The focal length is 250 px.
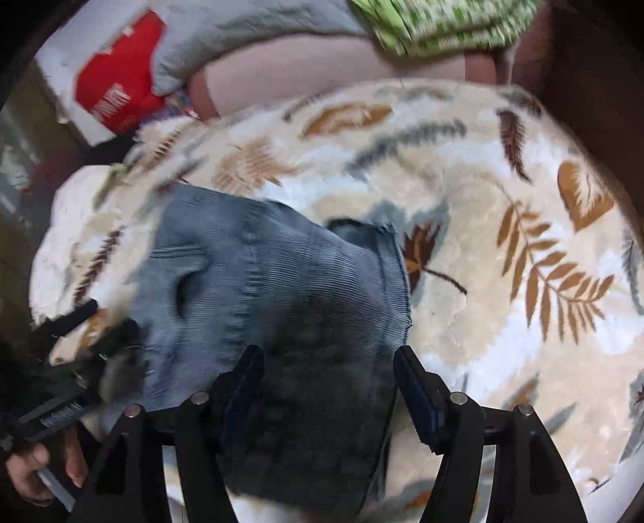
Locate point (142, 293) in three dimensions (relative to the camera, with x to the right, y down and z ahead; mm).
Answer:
(-156, 8, 167)

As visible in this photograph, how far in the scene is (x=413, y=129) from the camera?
0.871ft

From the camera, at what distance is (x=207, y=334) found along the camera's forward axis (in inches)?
5.16

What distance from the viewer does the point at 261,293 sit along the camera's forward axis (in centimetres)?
13.4

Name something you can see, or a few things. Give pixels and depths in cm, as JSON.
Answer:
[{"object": "jeans", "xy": [281, 281], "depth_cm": 13.6}, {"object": "blanket", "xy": [502, 281], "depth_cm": 15.1}]

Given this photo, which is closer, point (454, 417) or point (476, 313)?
point (454, 417)

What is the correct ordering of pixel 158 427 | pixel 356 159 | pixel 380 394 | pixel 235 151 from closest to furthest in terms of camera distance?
1. pixel 158 427
2. pixel 380 394
3. pixel 356 159
4. pixel 235 151

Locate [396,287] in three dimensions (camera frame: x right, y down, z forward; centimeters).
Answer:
(4.4, 0.2, 15.0)

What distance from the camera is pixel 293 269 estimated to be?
0.454ft

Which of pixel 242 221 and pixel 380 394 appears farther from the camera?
pixel 242 221

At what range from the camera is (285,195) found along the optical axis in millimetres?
246

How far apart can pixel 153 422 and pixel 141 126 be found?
2.825ft

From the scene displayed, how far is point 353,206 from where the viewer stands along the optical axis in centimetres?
21.1

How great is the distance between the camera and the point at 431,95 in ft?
1.06

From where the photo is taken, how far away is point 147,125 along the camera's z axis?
0.48m

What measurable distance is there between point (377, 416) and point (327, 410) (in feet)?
0.09

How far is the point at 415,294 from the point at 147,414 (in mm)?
172

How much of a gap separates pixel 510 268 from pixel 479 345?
0.225 ft
